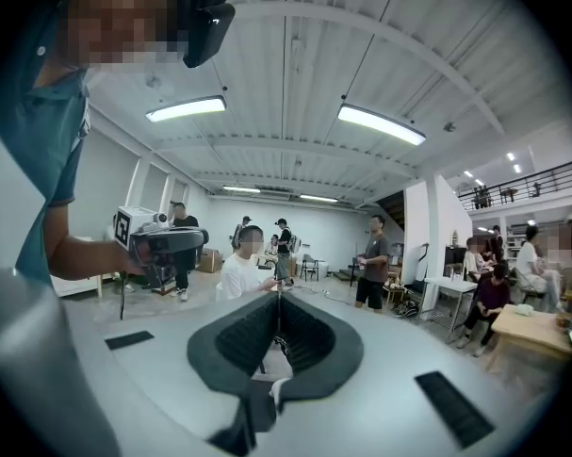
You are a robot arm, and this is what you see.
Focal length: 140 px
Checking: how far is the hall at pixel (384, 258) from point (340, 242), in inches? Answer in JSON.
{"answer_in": 128.7}

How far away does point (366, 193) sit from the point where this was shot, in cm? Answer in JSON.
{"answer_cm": 360.7}

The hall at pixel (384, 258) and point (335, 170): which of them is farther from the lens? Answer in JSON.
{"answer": "point (335, 170)"}

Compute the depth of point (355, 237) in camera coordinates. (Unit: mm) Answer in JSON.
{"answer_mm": 4732}

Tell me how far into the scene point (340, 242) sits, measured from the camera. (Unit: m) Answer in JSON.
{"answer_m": 4.721}

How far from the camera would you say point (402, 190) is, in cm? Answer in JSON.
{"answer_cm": 277.6}

